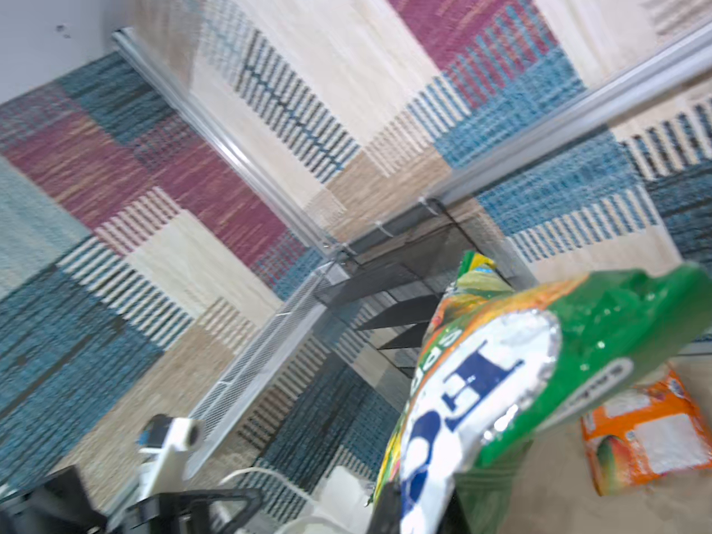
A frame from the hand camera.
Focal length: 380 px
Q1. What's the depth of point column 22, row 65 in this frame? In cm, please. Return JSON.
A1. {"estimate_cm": 72.6}

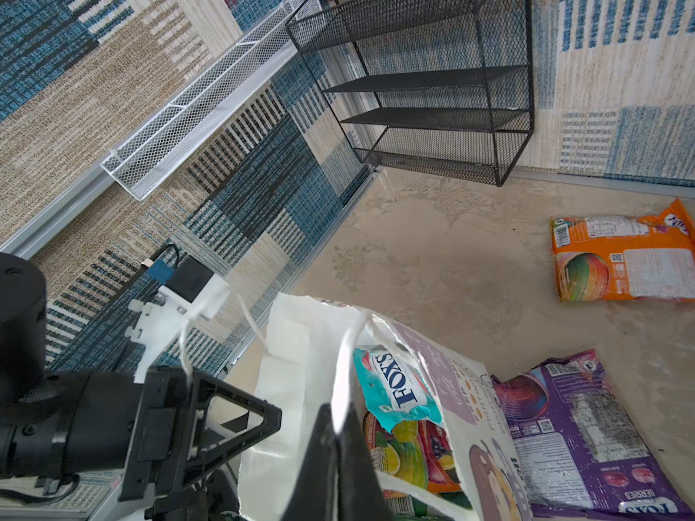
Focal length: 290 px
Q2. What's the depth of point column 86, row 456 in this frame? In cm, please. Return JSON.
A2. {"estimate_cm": 16.7}

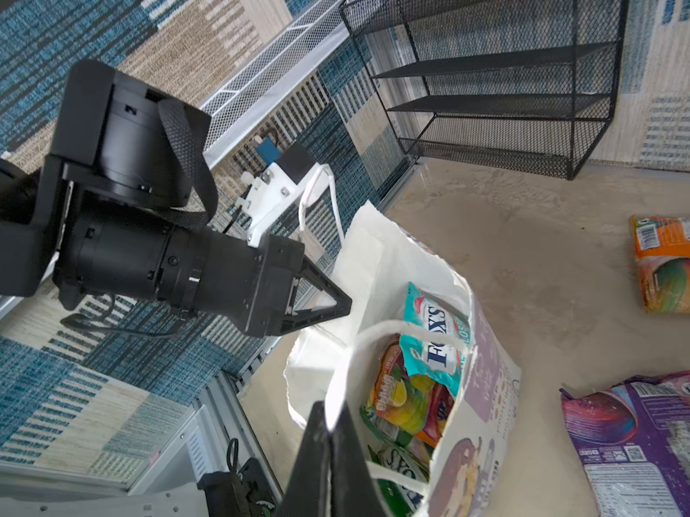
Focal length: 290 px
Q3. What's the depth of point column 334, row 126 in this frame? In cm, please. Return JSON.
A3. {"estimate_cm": 65.2}

